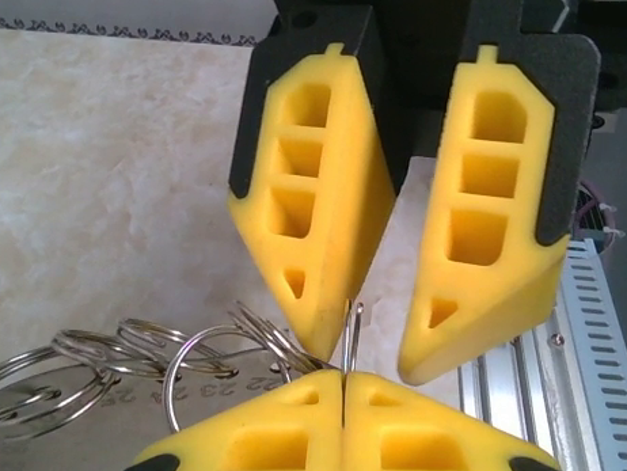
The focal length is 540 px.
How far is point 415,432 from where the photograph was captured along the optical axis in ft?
0.240

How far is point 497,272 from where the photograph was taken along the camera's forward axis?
9.5 centimetres

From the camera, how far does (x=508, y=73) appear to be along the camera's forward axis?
0.099 m

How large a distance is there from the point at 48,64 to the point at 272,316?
0.443 metres

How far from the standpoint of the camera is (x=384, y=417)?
2.97 inches

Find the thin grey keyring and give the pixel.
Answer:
(354, 338)

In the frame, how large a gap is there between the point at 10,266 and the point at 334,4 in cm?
42.0

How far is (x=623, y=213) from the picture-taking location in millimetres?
482

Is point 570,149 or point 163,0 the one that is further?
point 163,0

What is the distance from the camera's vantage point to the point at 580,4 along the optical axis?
12.0cm

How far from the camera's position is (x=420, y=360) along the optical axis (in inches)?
3.90

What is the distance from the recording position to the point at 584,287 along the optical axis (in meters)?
0.432

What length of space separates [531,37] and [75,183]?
1.606ft

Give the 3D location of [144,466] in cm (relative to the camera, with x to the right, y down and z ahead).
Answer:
(-2.0, 2.7, 6.5)

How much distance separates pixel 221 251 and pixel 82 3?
19.02 inches

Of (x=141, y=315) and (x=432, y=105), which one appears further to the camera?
(x=141, y=315)

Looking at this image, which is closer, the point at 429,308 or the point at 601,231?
the point at 429,308

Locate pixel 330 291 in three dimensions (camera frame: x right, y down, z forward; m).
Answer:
(0.004, 0.012, 0.114)
